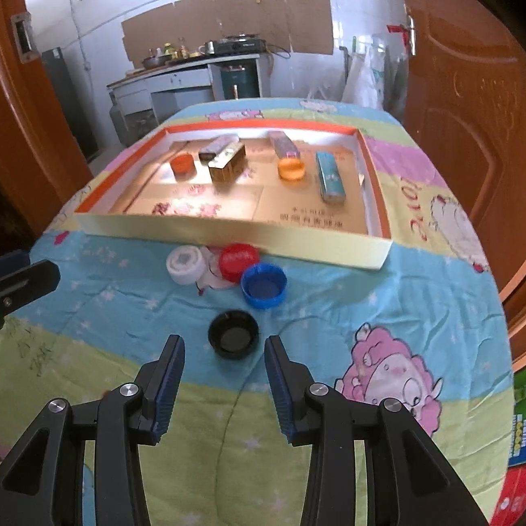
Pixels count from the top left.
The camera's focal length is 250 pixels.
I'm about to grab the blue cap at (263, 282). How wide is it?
3.0cm
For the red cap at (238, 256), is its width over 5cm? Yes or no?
No
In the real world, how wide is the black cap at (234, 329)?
3.0cm
